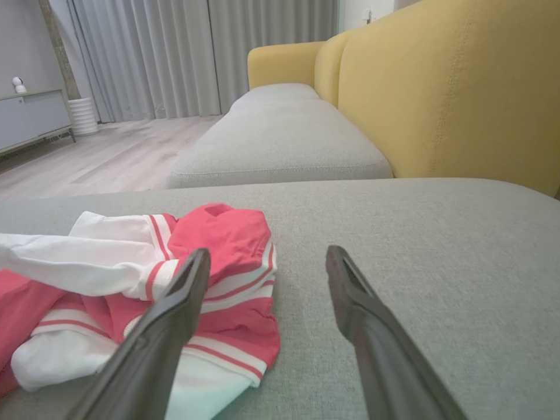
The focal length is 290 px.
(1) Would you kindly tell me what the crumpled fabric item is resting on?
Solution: It is resting on the grey seat of the sofa.
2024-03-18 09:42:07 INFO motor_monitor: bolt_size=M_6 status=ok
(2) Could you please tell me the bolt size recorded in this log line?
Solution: The recorded bolt size is M_6.
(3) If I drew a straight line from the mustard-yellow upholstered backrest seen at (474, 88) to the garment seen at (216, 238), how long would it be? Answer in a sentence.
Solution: Measured point to point, the mustard-yellow upholstered backrest seen at (474, 88) and the garment seen at (216, 238) are 56.1 cm apart.
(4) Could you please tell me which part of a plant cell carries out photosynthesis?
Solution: Photosynthesis takes place in the chloroplasts.
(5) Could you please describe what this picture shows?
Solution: A gripper is positioned over a grey sofa seat with a crumpled red and white garment on it, with a yellow backrest, grey curtains and a pale wooden floor beyond.
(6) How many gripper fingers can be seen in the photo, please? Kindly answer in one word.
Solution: Two
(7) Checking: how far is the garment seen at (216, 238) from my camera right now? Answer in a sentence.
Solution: The range from the camera to the garment seen at (216, 238) is 21.0 cm.
